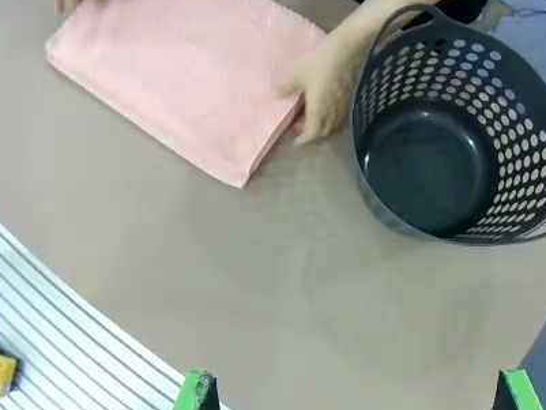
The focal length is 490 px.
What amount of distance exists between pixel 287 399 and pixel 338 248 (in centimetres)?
22.0

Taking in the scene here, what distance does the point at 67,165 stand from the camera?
2.333 ft

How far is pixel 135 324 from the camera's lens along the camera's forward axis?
667 mm

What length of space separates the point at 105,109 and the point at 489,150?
57.1 centimetres

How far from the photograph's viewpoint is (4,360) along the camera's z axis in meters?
0.771

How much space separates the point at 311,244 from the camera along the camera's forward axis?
669 mm

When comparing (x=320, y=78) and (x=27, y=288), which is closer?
(x=320, y=78)

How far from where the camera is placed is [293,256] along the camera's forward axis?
0.668 meters

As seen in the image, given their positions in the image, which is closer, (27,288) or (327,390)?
(327,390)

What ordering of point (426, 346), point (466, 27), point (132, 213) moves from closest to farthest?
1. point (466, 27)
2. point (426, 346)
3. point (132, 213)

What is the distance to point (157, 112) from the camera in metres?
0.683

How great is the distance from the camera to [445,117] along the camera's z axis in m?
0.681

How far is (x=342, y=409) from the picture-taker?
24.82 inches

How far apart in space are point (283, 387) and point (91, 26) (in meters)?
0.619

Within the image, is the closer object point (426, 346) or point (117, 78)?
point (426, 346)

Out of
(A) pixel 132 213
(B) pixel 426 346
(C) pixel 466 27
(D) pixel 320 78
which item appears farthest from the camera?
(A) pixel 132 213

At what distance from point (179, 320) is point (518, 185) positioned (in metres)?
0.490

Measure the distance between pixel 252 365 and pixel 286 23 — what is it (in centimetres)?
48.5

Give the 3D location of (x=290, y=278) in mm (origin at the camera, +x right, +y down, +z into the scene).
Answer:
(23, 99, 663)

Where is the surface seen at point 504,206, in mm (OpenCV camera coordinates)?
(298, -2, 588)

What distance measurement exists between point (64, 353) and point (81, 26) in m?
0.556

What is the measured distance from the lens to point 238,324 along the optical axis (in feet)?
2.159

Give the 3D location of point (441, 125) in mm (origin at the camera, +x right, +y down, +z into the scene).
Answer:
(243, -119, 684)
